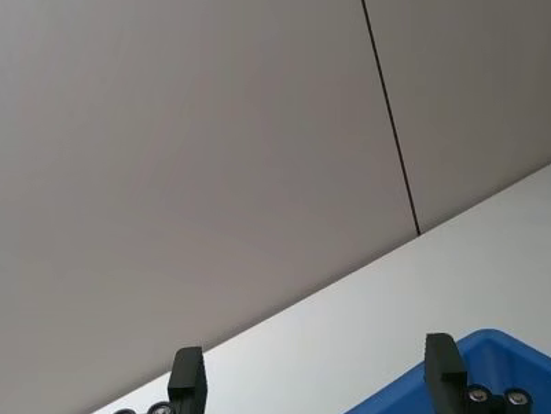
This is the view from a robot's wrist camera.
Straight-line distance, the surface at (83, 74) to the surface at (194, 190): 6 inches.
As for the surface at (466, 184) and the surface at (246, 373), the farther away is the surface at (466, 184).
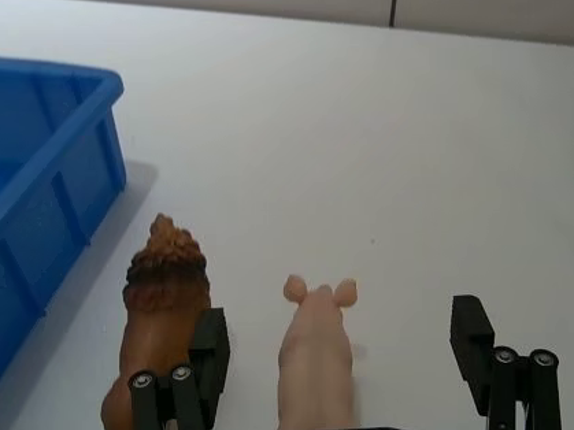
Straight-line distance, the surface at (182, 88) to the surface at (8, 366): 10 inches.
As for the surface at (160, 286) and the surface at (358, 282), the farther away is the surface at (358, 282).
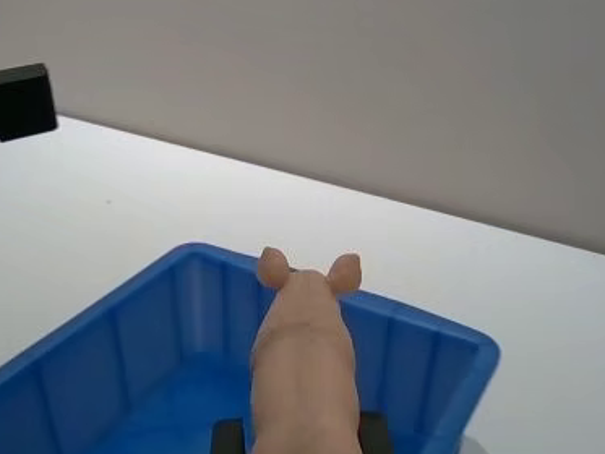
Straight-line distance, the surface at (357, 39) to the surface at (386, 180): 5 inches.
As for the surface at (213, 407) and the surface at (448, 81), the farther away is the surface at (448, 81).
